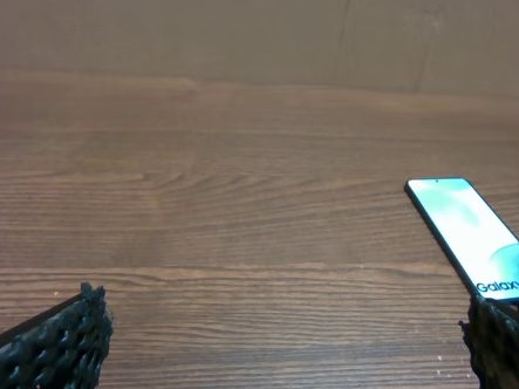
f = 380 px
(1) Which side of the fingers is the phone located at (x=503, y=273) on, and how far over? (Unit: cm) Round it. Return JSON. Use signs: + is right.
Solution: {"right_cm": 18}
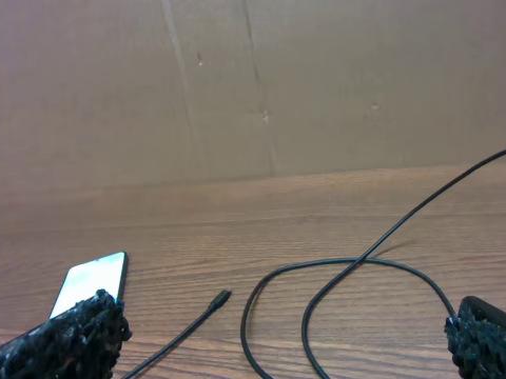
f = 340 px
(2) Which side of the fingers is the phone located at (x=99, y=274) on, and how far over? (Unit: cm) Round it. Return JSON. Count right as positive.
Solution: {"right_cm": -25}
